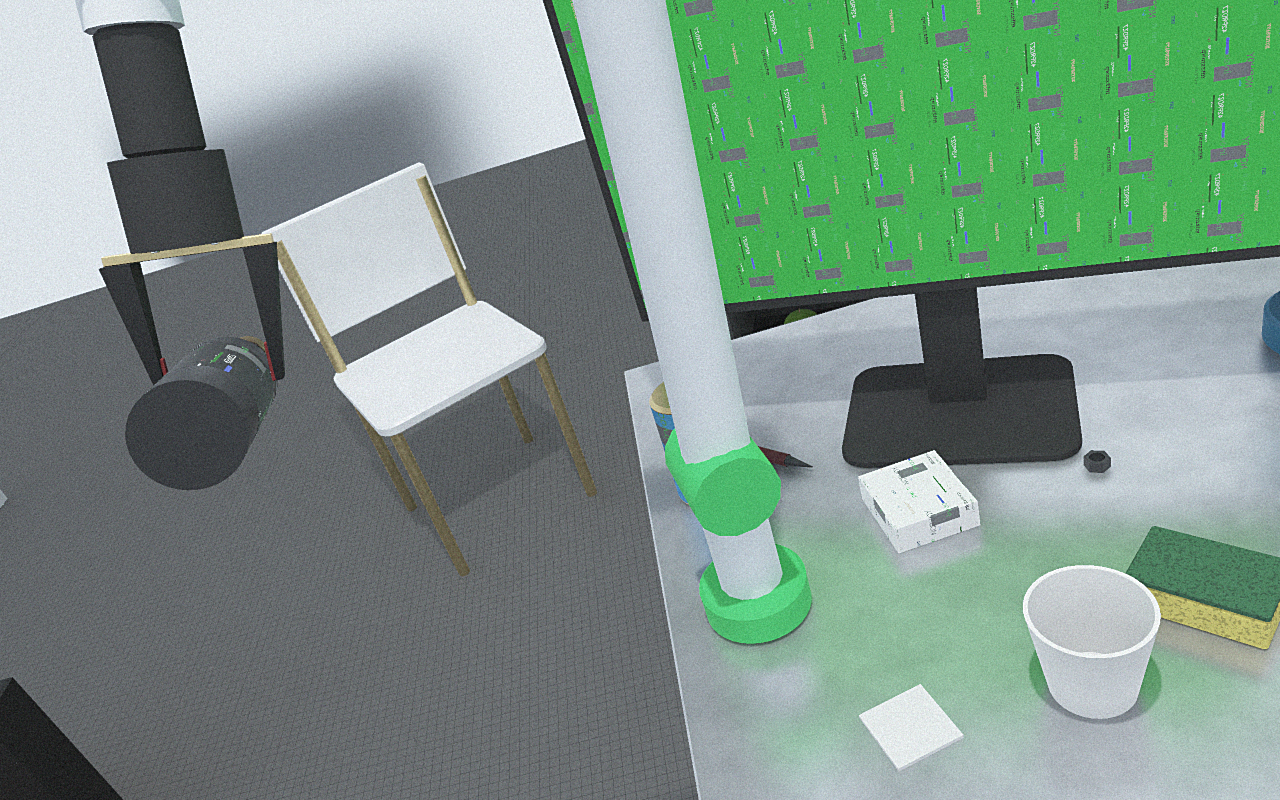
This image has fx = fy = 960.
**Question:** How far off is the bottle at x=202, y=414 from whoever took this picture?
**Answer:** 50.5 cm.

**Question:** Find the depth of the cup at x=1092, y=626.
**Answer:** 68.7 cm.

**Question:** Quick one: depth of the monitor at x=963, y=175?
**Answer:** 82.9 cm.

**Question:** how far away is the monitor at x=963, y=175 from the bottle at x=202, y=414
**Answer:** 63.5 cm.

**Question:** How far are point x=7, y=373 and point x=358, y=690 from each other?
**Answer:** 349.5 cm.

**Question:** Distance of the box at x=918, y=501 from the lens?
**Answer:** 83.9 cm.

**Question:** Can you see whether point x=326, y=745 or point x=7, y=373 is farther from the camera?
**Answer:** Point x=7, y=373.

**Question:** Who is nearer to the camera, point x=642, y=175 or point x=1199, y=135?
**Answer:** Point x=642, y=175.

